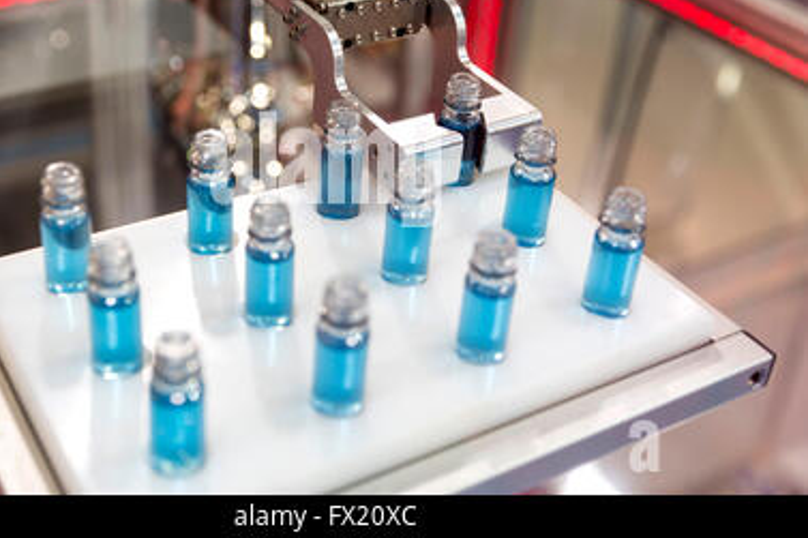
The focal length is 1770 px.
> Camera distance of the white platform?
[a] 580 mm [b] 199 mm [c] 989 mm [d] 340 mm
[a]
